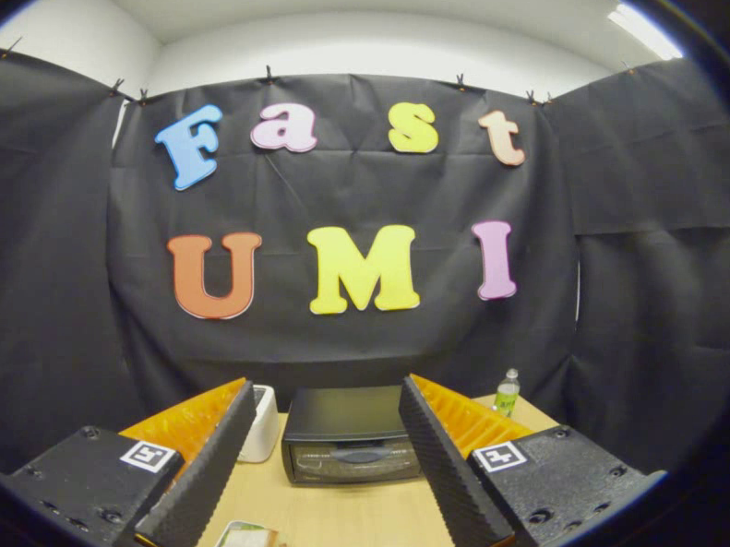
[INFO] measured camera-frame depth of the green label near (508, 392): 66.3 centimeters.
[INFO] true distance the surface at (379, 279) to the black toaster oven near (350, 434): 58.3 centimeters.
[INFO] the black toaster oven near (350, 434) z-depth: 47.1 centimeters.
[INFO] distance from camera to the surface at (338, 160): 95.0 centimeters.
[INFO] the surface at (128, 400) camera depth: 67.8 centimeters.
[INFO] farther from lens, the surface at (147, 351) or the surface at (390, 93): The surface at (390, 93).
